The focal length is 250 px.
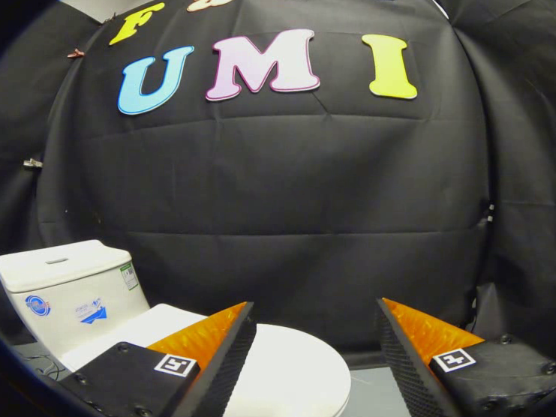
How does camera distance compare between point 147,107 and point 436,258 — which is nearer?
point 436,258

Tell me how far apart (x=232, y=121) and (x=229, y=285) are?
1.863ft

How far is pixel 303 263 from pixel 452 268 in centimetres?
49.9

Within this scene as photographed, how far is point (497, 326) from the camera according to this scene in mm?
498

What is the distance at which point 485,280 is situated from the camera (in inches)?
24.07

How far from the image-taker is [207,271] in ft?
2.359

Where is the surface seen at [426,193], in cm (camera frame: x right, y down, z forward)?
(43.5, -5.2, 63.0)

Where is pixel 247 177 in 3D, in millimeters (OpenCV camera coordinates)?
(-89, -101, 694)

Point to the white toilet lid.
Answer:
(286, 382)

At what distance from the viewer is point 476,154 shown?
0.590 m

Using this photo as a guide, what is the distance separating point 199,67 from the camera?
2.280 ft

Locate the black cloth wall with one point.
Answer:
[293,209]

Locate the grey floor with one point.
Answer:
(372, 412)

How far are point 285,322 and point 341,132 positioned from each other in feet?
2.269

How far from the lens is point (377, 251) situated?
661 mm

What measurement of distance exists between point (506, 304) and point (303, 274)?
2.387 feet

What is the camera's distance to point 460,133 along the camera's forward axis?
1.953 ft

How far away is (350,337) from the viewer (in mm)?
689

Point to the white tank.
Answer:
(68, 291)

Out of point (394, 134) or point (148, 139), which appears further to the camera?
point (148, 139)
